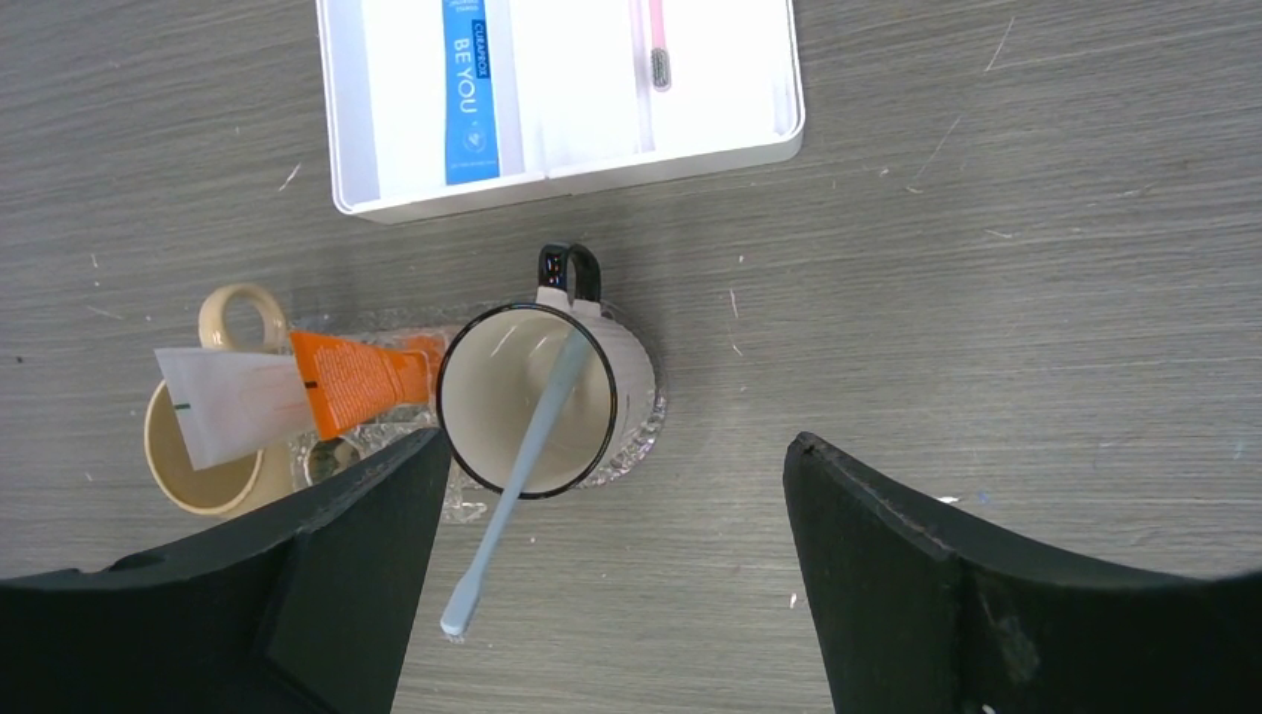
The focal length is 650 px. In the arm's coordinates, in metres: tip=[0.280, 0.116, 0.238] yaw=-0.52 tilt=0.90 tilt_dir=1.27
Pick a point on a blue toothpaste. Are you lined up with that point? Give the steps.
Blue toothpaste: pixel (468, 89)
Spot straight below the gripper: (723, 396)
Offset right in the image ≈ -0.145 m
Offset up in the image ≈ 0.180 m
Image right, in the arm's axes = (cos(yaw), sin(yaw)) = (cos(-0.52), sin(-0.52)) = (0.868, -0.497)
Image up, in the arm's axes = (-sin(yaw), cos(yaw)) = (0.497, 0.868)
Move = offset right × image right + offset up × image up = -0.145 × (0.868, -0.497) + 0.180 × (0.497, 0.868) = (-0.036, 0.228) m
New position = tip + move = (0.280, 0.116) + (-0.036, 0.228) = (0.244, 0.344) m
Distance to move = √((-0.036)² + 0.228²) = 0.231 m
Lined up (within 0.02 m)? 0.231 ≥ 0.02, so no
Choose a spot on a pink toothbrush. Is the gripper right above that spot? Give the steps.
Pink toothbrush: pixel (657, 45)
Spot straight below the gripper: (723, 396)
Offset right in the image ≈ -0.035 m
Offset up in the image ≈ 0.200 m
Image right, in the arm's axes = (cos(yaw), sin(yaw)) = (cos(-0.52), sin(-0.52)) = (0.868, -0.497)
Image up, in the arm's axes = (-sin(yaw), cos(yaw)) = (0.497, 0.868)
Move = offset right × image right + offset up × image up = -0.035 × (0.868, -0.497) + 0.200 × (0.497, 0.868) = (0.069, 0.191) m
New position = tip + move = (0.280, 0.116) + (0.069, 0.191) = (0.349, 0.307) m
Distance to move = √(0.069² + 0.191²) = 0.203 m
Lined up (within 0.02 m)? 0.203 ≥ 0.02, so no
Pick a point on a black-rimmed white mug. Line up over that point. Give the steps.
Black-rimmed white mug: pixel (523, 393)
Spot straight below the gripper: (723, 396)
Offset right in the image ≈ -0.104 m
Offset up in the image ≈ 0.003 m
Image right, in the arm's axes = (cos(yaw), sin(yaw)) = (cos(-0.52), sin(-0.52)) = (0.868, -0.497)
Image up, in the arm's axes = (-sin(yaw), cos(yaw)) = (0.497, 0.868)
Move = offset right × image right + offset up × image up = -0.104 × (0.868, -0.497) + 0.003 × (0.497, 0.868) = (-0.089, 0.054) m
New position = tip + move = (0.280, 0.116) + (-0.089, 0.054) = (0.191, 0.170) m
Distance to move = √((-0.089)² + 0.054²) = 0.104 m
Lined up before moving (within 0.02 m)? 0.104 ≥ 0.02, so no
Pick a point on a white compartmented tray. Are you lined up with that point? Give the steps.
White compartmented tray: pixel (566, 156)
Spot straight below the gripper: (723, 396)
Offset right in the image ≈ -0.090 m
Offset up in the image ≈ 0.142 m
Image right, in the arm's axes = (cos(yaw), sin(yaw)) = (cos(-0.52), sin(-0.52)) = (0.868, -0.497)
Image up, in the arm's axes = (-sin(yaw), cos(yaw)) = (0.497, 0.868)
Move = offset right × image right + offset up × image up = -0.090 × (0.868, -0.497) + 0.142 × (0.497, 0.868) = (-0.008, 0.168) m
New position = tip + move = (0.280, 0.116) + (-0.008, 0.168) = (0.272, 0.284) m
Distance to move = √((-0.008)² + 0.168²) = 0.168 m
Lined up (within 0.02 m)? 0.168 ≥ 0.02, so no
